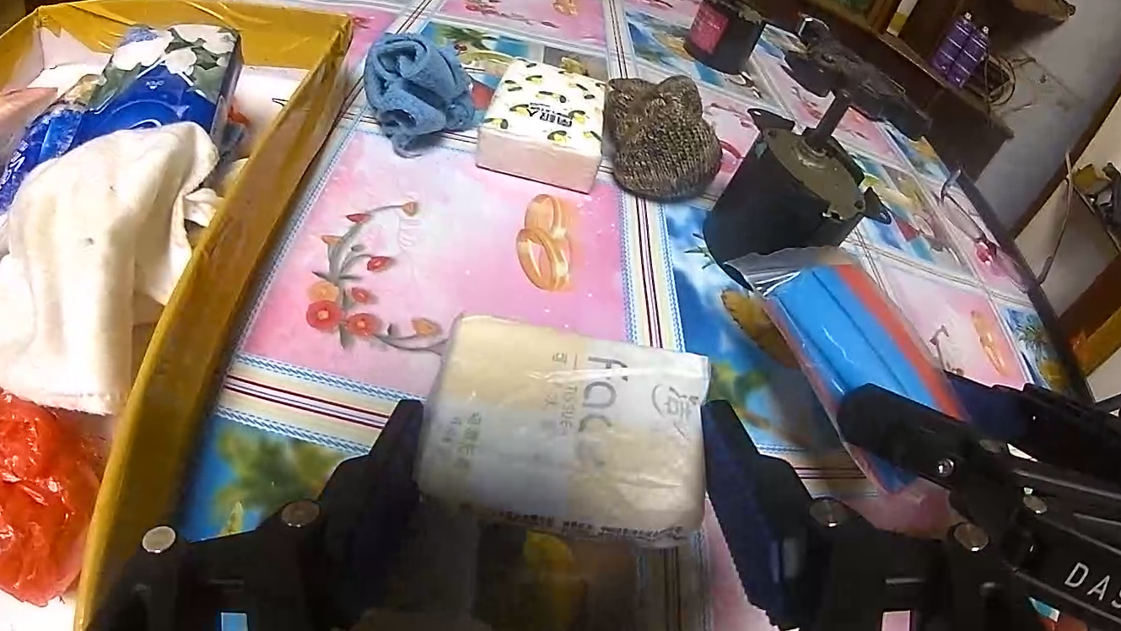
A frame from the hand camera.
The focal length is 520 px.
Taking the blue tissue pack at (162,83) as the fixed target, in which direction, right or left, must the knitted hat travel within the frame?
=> left
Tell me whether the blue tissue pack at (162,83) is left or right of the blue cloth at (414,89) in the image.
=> left
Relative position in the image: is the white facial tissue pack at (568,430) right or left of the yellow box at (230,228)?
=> right
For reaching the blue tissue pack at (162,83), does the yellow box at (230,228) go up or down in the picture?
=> up
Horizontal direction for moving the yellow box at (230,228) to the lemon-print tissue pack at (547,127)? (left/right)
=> right
